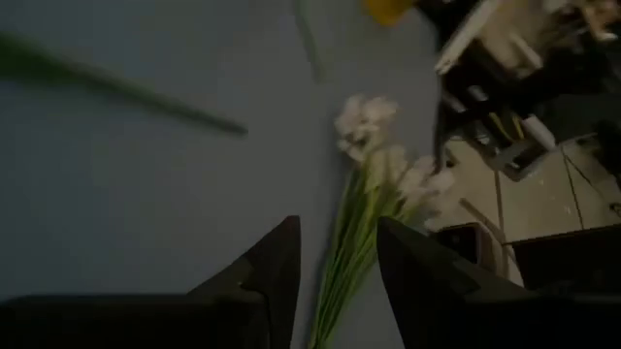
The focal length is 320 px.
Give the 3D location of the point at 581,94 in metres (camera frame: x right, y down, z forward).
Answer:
(0.497, -0.153, 0.574)

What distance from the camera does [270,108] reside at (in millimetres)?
262

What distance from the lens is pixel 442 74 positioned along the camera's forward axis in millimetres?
493

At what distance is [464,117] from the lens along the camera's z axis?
2.193 feet

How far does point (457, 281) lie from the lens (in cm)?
6.1

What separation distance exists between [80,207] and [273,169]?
0.124 metres

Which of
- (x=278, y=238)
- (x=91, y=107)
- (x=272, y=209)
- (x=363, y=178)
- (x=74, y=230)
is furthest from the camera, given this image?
(x=363, y=178)

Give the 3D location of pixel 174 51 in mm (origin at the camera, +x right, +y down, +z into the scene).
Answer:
(-101, -91, 227)

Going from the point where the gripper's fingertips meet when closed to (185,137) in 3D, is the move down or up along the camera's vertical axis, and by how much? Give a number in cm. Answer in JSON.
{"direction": "up", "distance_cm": 4.6}

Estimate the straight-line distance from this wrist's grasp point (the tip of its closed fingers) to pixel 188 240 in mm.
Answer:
118

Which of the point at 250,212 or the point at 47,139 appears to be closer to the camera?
the point at 47,139

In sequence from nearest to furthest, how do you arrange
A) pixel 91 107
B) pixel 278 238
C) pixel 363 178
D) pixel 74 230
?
pixel 278 238 → pixel 74 230 → pixel 91 107 → pixel 363 178

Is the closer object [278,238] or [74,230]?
[278,238]

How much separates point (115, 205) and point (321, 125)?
0.178 metres

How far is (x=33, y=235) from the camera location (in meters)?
0.149

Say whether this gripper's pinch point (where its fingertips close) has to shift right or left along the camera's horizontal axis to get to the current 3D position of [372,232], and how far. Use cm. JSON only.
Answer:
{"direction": "right", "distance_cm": 3.7}

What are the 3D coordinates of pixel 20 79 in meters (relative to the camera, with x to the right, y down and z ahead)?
(-0.156, -0.053, 0.167)

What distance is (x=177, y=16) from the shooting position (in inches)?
9.39

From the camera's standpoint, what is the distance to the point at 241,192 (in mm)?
220

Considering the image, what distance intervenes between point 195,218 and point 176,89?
0.092 metres

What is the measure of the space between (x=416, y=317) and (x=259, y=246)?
0.041 meters

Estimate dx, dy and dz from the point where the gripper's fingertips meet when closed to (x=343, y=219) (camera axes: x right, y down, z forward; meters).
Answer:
(0.014, 0.015, 0.143)

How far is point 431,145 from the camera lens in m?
0.394

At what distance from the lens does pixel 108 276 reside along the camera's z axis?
0.160m

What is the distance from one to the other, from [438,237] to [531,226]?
2.714 m

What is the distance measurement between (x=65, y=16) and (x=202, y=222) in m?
0.152

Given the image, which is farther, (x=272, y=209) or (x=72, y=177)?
(x=272, y=209)
